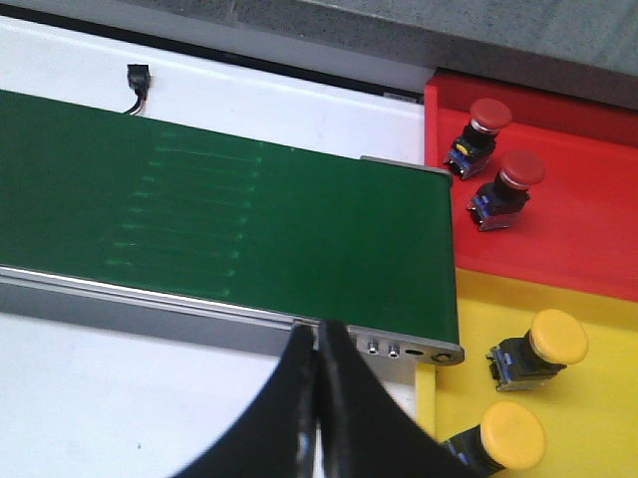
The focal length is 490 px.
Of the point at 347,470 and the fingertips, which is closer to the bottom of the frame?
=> the point at 347,470
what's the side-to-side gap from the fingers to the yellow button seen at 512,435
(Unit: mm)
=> right 108
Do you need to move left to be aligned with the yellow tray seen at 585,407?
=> no
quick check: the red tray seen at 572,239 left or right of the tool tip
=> right
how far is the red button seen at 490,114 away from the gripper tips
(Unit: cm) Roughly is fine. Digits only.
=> 39
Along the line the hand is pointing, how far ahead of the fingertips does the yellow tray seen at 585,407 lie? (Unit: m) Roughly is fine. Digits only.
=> 0.21
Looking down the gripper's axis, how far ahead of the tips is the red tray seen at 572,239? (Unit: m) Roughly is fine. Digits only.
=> 0.34
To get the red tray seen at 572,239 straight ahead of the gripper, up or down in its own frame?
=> down
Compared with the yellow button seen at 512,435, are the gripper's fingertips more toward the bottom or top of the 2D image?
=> top
